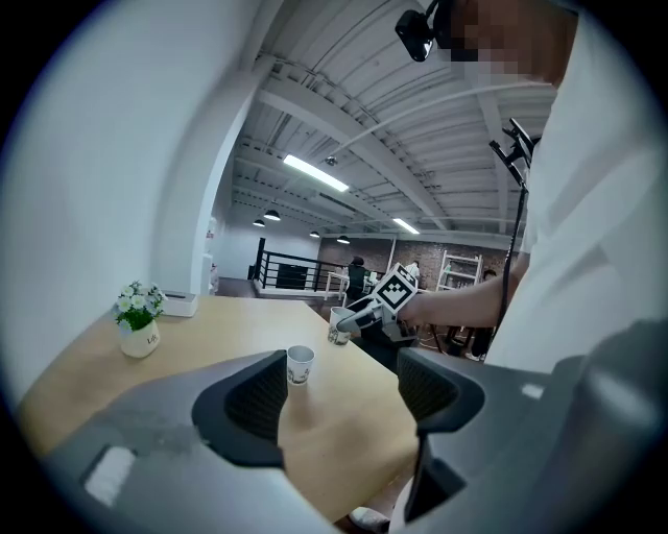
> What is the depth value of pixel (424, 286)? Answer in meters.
4.040
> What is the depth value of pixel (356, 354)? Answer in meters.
0.559
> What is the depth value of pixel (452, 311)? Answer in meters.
0.280
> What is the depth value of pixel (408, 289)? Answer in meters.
0.290
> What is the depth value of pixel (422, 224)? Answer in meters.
4.156
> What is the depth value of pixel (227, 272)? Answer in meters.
4.265
